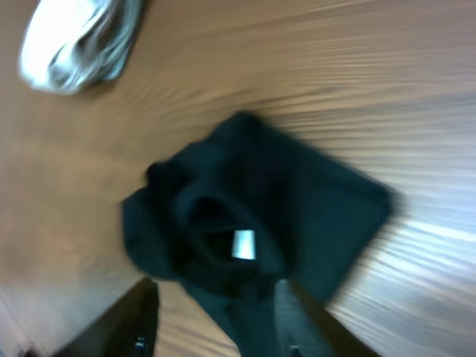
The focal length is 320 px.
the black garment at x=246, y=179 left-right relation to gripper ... Right.
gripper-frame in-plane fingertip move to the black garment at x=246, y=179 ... Right: 0.028 m, down: 0.062 m.
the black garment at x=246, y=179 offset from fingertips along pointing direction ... 0.215 m.
